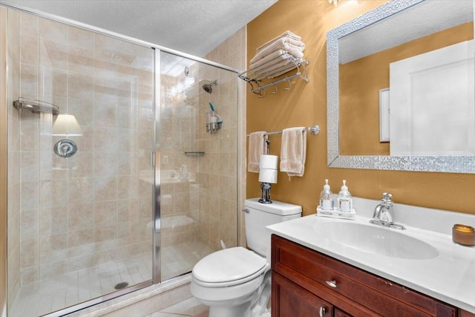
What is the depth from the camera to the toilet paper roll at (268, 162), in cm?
158.7
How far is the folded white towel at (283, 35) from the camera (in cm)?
144.3
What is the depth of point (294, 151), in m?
1.471
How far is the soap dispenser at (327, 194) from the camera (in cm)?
123.4
